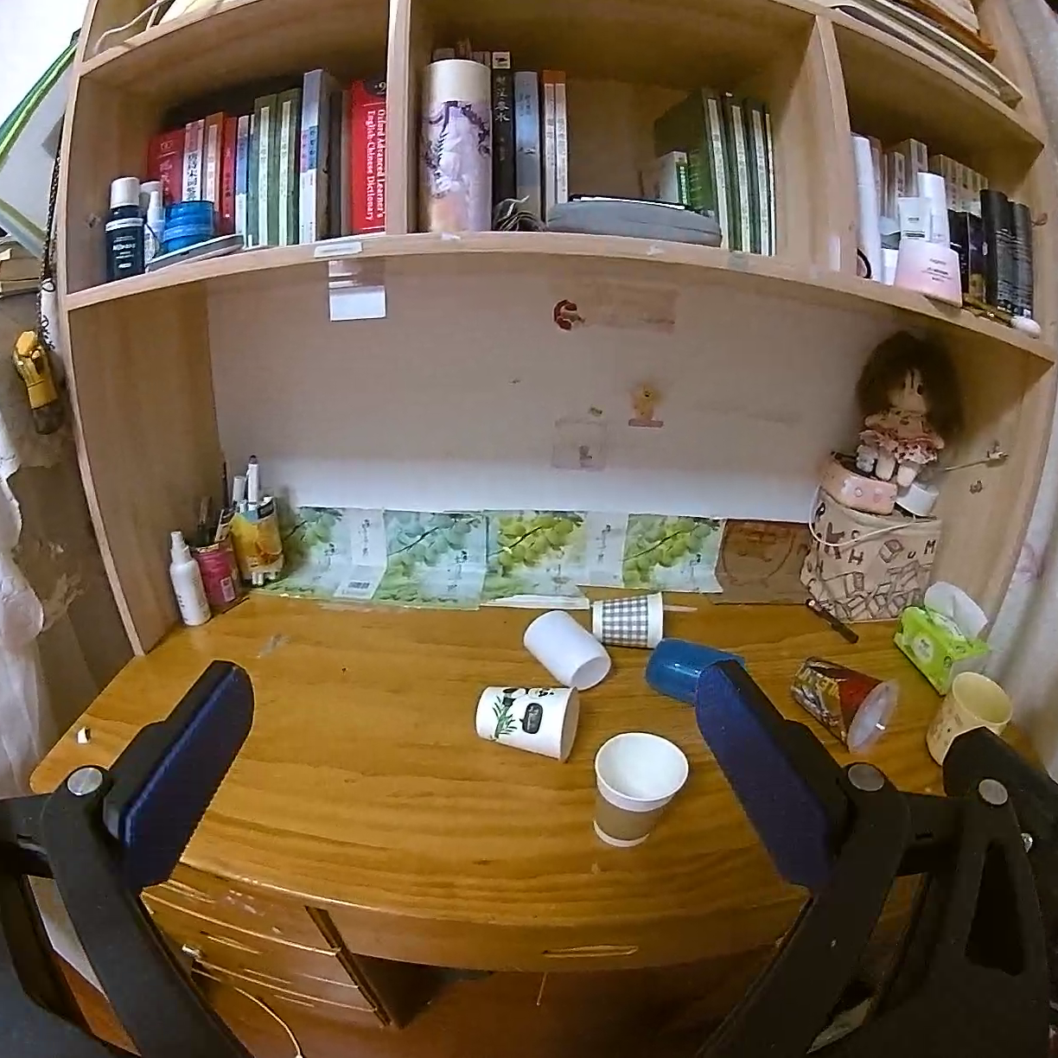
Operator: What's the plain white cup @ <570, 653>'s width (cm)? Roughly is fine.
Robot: ~6 cm.
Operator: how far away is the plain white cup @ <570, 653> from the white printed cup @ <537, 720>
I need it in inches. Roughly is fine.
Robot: ~5 in.
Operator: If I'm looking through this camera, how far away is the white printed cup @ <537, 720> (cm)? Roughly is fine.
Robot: ~44 cm.
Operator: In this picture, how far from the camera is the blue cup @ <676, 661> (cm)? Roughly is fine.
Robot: ~52 cm.
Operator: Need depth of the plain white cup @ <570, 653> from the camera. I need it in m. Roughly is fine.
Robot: ~0.54 m.
